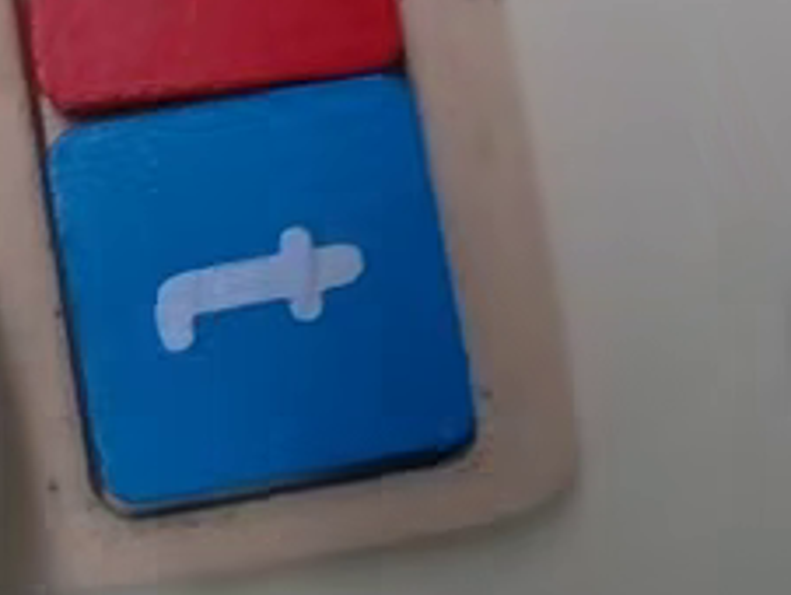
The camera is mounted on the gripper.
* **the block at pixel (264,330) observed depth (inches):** 5
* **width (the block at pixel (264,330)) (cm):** 3
